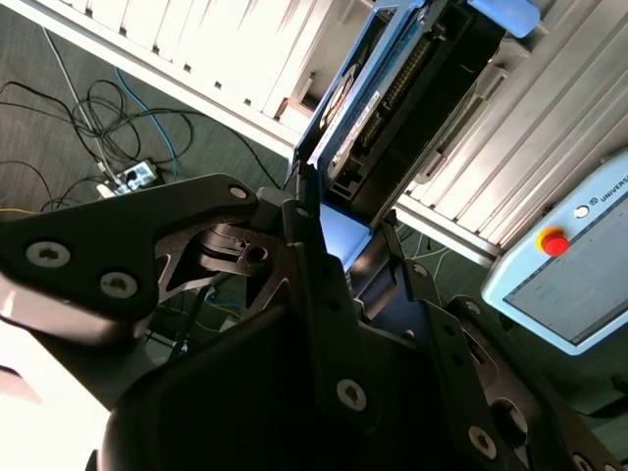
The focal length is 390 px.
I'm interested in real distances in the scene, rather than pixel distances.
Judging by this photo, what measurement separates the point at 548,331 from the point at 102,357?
66.0cm

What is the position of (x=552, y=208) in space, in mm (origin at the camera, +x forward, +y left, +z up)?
(496, -310, 33)

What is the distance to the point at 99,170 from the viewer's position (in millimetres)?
1423

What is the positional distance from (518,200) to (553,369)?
1.643 m

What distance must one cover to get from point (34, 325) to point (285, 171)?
4.478ft

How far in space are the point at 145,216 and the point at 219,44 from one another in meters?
0.423

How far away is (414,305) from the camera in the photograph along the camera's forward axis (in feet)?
0.344

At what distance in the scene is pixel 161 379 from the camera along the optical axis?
0.060 m

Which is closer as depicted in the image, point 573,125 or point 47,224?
point 47,224

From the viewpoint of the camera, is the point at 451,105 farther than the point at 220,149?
No

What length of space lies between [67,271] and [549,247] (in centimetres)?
54.6

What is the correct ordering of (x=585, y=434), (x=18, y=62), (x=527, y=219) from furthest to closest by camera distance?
(x=18, y=62)
(x=527, y=219)
(x=585, y=434)

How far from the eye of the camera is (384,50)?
5.39 inches

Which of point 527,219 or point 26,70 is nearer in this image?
point 527,219

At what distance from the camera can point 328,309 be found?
3.24 inches

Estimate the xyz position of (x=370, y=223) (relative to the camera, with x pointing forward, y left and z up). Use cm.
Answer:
(14.6, -2.2, 0.4)

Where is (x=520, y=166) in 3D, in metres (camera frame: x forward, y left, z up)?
(0.496, -0.268, 0.087)

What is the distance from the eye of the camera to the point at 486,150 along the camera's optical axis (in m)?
0.488

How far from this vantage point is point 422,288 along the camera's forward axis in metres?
0.115

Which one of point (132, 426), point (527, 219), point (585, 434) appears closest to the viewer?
point (132, 426)

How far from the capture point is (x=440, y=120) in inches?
5.13

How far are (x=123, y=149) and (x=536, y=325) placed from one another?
1367 mm

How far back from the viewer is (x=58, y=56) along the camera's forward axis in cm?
123.9
